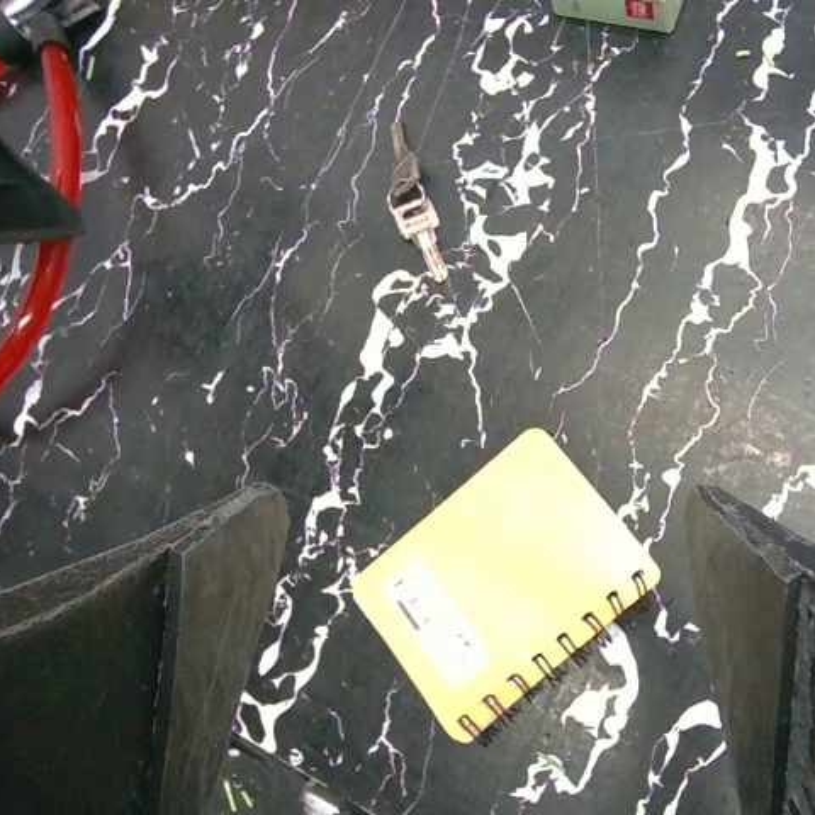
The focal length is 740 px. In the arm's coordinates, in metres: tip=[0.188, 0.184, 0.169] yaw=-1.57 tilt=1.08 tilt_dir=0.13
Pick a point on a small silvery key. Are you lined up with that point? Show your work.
Small silvery key: at (408, 202)
Where the gripper would land, going straight down: (580, 528)
Gap right in the image ~ -0.076 m
Gap up in the image ~ 0.148 m
Image right, in the arm's axes = (cos(yaw), sin(yaw)) = (cos(-1.57), sin(-1.57)) = (0.001, -1.000)
Image up, in the arm's axes = (-sin(yaw), cos(yaw)) = (1.000, 0.001)
Move = gap right * image right + gap up * image up = -0.076 * (0.001, -1.000) + 0.148 * (1.000, 0.001) = (0.148, 0.076) m
Target = tip + move = (0.188, 0.184) + (0.148, 0.076) = (0.336, 0.260) m
Distance to move = sqrt(0.148**2 + 0.076**2) = 0.166 m
Lined up (within 0.02 m)? 0.166 >= 0.02, so no
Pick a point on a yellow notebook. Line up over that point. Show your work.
Yellow notebook: at (518, 569)
Where the gripper would land, going straight down: (580, 528)
Gap right in the image ~ -0.025 m
Gap up in the image ~ -0.015 m
Image right, in the arm's axes = (cos(yaw), sin(yaw)) = (cos(-1.57), sin(-1.57)) = (0.001, -1.000)
Image up, in the arm's axes = (-sin(yaw), cos(yaw)) = (1.000, 0.001)
Move = gap right * image right + gap up * image up = -0.025 * (0.001, -1.000) + (-0.015) * (1.000, 0.001) = (-0.015, 0.025) m
Target = tip + move = (0.188, 0.184) + (-0.015, 0.025) = (0.173, 0.209) m
Distance to move = sqrt((-0.015)**2 + 0.025**2) = 0.029 m
Lined up before the move (within 0.02 m)? 0.029 >= 0.02, so no
